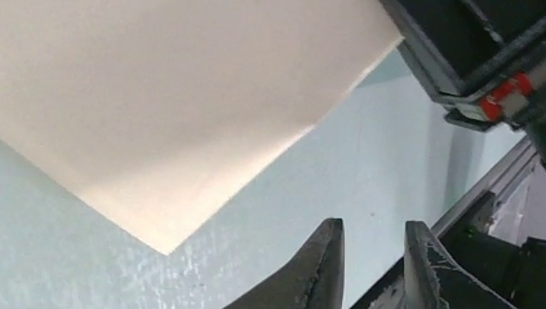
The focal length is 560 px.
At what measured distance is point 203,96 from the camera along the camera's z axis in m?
0.203

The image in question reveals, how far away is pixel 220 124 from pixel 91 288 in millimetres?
83

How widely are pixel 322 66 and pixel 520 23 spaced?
77 mm

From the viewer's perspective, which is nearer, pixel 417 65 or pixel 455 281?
pixel 455 281

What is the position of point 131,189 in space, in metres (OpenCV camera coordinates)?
(-0.047, 0.012, 0.202)

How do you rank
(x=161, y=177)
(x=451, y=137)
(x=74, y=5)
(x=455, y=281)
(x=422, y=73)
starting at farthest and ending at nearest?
(x=451, y=137) > (x=422, y=73) > (x=161, y=177) > (x=74, y=5) > (x=455, y=281)

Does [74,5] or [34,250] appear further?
[34,250]

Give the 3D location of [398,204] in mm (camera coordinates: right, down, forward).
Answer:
(101, 40, 436)

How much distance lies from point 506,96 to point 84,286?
172mm

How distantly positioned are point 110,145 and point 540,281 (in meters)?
0.434

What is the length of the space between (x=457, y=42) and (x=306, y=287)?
5.37 inches

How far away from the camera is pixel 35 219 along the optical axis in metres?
0.203

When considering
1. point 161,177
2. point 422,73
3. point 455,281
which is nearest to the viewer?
point 455,281

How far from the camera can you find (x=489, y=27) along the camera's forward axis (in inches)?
7.71

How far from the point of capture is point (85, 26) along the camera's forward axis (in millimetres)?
186

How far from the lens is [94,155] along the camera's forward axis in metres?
0.194

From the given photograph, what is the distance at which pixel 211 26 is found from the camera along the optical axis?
0.200 meters

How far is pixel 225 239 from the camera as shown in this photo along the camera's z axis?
0.281 meters

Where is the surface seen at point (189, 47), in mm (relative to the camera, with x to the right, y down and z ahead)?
(-27, -36, 199)

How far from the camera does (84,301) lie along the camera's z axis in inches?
8.99

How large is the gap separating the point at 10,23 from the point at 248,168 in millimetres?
87

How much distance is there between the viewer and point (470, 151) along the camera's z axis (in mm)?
541

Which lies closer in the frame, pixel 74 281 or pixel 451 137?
pixel 74 281
